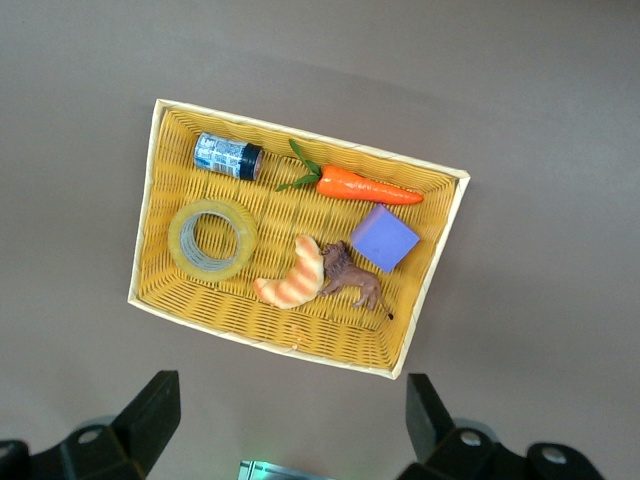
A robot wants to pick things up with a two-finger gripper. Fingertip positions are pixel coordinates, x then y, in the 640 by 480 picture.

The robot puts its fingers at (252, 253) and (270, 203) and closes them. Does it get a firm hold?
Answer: No

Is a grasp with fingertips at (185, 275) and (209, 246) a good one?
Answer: Yes

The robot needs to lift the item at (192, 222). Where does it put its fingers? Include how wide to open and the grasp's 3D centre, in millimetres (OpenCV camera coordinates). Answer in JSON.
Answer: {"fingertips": [[227, 251], [243, 275]], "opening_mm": 41, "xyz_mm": [-124, 31, 550]}

